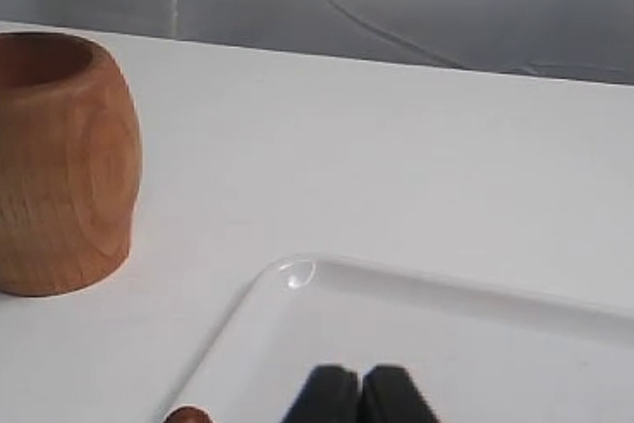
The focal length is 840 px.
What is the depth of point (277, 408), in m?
0.375
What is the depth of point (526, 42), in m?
0.812
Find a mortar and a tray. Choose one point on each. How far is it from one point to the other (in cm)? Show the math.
Mortar: at (28, 160), depth ≈ 38.8 cm
Tray: at (538, 373), depth ≈ 39.9 cm
Difference across the image ≈ 25.5 cm
Depth difference = 39.9 - 38.8 = 1.1 cm
Straight-line distance = sqrt(difference across the image^2 + depth difference^2) = sqrt(25.5^2 + 1.1^2) = 25.5 cm
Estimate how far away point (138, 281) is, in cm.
45.4
